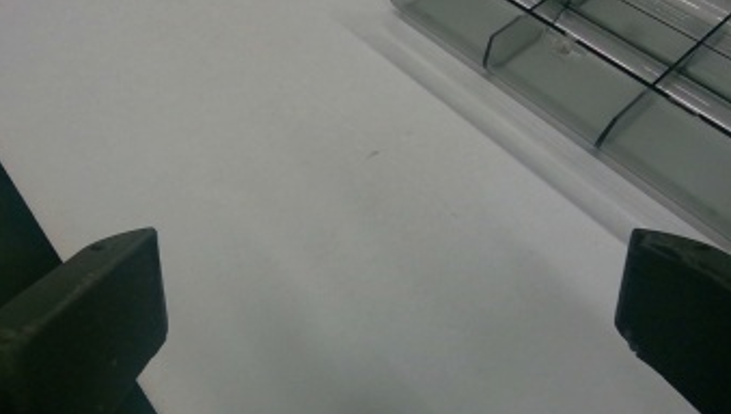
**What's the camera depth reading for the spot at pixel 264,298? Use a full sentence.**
As far as I can tell, the spot at pixel 264,298 is 165 mm from the camera.

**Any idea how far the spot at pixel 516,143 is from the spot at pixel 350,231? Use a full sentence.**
The segment joining the spot at pixel 516,143 and the spot at pixel 350,231 has a length of 82 mm.

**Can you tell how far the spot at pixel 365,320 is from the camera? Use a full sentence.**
Measured from the camera, the spot at pixel 365,320 is 162 mm away.

